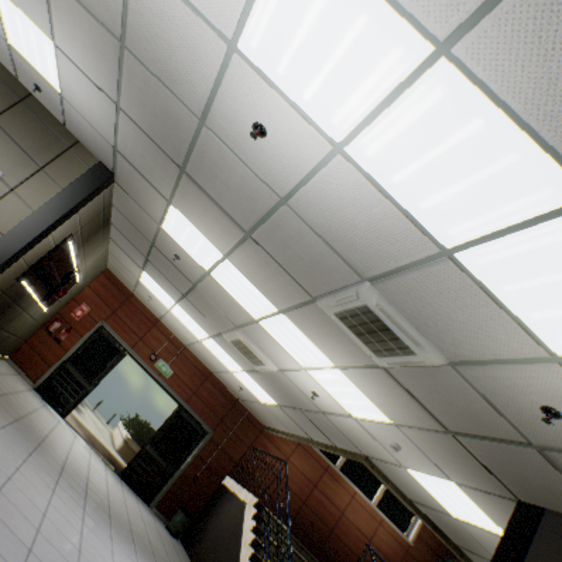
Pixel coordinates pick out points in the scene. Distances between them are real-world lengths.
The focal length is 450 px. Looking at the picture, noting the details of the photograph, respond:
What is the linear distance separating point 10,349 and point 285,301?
7997 mm

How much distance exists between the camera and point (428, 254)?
331 centimetres

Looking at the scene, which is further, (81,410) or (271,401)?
(81,410)

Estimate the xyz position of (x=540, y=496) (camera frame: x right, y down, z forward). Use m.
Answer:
(2.45, 2.02, 5.03)

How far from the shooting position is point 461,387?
174 inches

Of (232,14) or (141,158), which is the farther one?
(141,158)

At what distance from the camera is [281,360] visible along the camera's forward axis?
740cm

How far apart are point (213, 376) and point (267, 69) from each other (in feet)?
34.3

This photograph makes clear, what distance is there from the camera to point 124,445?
22694mm

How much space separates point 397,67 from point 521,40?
578 millimetres

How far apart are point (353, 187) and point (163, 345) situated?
9.83m

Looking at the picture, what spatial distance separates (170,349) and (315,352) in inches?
273

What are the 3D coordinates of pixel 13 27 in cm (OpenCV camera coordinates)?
(-322, -305, 475)

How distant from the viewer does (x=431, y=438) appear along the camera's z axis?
5.74 metres

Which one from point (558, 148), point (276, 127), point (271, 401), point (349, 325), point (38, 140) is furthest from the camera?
point (271, 401)

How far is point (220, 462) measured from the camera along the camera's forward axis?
39.7 ft

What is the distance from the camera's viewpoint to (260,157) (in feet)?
12.0

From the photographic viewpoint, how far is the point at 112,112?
475 cm

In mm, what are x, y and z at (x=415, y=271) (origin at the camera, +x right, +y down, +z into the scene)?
(976, -97, 3542)

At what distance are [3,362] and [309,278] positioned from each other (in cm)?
882

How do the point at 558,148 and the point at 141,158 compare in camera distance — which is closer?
the point at 558,148

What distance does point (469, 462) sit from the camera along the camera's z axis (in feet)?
18.2

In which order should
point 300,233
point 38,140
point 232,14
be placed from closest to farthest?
point 232,14
point 300,233
point 38,140
